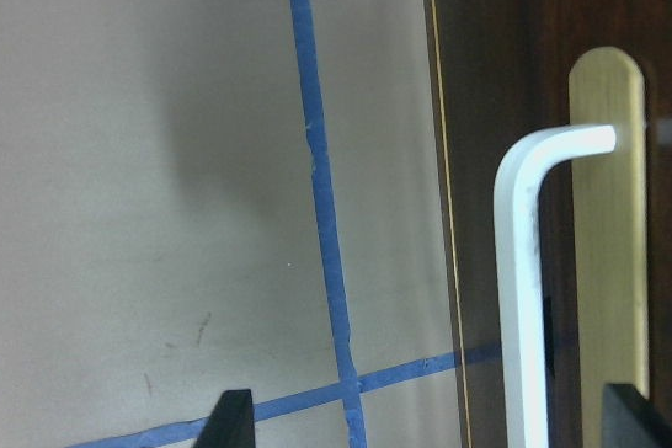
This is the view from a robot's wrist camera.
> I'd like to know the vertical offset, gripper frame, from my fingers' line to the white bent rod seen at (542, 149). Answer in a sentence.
Go 70 millimeters up.
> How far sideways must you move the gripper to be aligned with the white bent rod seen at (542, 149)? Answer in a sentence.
My estimate is 31 millimeters to the right.
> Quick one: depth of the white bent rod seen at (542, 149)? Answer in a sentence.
The depth is 151 millimeters.
